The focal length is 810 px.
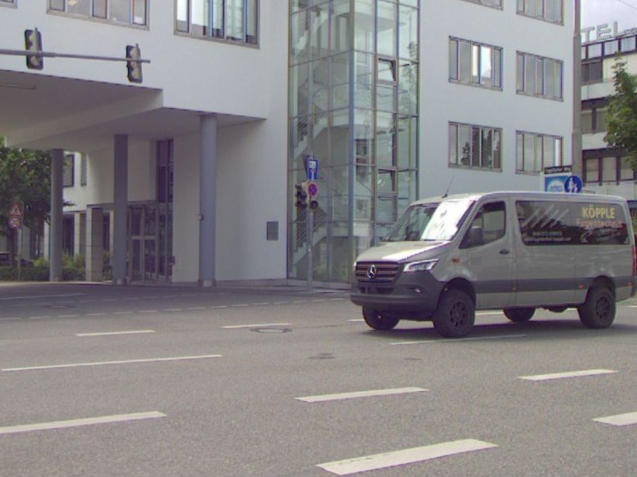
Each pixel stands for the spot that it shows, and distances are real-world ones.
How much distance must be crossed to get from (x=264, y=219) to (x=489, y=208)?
16222 mm

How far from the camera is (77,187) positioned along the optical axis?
48869mm

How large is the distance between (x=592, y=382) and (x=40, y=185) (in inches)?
1525

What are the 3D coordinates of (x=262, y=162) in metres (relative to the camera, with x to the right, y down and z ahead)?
(-2.16, -2.78, 30.73)

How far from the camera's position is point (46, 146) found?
146ft

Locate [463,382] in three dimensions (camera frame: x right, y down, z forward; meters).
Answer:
(1.36, 1.34, 8.29)

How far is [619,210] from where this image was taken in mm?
17016

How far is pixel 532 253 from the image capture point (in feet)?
50.7

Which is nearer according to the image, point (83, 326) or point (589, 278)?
point (83, 326)

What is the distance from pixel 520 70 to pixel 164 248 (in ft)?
70.9

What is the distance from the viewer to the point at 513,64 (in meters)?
45.8

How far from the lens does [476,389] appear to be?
7986 mm

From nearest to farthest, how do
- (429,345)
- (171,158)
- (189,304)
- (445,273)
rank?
(429,345) → (445,273) → (189,304) → (171,158)

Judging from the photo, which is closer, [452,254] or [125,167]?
[452,254]

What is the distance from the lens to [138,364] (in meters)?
8.91

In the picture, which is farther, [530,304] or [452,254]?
[530,304]

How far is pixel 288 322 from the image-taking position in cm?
1408

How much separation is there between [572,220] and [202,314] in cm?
701

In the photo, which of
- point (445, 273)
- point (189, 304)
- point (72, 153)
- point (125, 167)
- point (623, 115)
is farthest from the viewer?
point (72, 153)

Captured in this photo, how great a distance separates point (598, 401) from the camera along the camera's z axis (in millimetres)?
7498

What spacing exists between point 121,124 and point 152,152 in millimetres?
2823

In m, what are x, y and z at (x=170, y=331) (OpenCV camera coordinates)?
(-2.26, 1.36, 12.23)

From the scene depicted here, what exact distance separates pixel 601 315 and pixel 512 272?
8.91ft
